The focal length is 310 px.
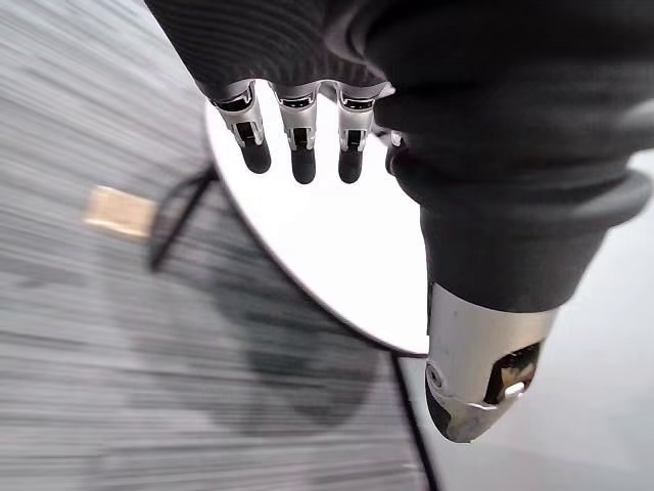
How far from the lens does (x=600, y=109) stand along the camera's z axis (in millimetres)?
51

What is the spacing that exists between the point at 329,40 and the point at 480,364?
105 mm

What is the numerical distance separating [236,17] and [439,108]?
4.7 cm

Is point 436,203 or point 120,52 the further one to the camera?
point 120,52

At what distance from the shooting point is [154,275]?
2.080 ft

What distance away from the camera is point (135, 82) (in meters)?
0.936

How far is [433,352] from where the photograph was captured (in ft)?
0.393

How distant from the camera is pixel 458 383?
0.118m

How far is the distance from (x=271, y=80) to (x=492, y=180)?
6.6 cm

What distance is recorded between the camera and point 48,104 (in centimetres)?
72.3

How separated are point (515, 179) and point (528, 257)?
1.9cm

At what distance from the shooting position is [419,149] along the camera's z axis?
72mm

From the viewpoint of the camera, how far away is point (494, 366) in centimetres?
10.5

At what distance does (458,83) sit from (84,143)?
3.054 feet

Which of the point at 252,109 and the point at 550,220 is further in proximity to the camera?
the point at 252,109

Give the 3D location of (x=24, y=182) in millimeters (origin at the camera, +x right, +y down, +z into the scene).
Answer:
(-606, -140, 593)

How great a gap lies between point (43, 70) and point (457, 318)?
1.136 meters

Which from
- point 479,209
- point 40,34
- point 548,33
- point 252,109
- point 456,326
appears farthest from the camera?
point 40,34

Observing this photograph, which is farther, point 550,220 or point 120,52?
point 120,52

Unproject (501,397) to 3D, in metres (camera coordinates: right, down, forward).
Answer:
(0.063, 0.054, 0.118)

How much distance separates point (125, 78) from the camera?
92.0cm

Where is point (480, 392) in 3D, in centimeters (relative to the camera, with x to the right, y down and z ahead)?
(5.5, 5.2, 11.6)

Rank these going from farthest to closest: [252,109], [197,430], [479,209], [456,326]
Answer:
[197,430], [252,109], [456,326], [479,209]
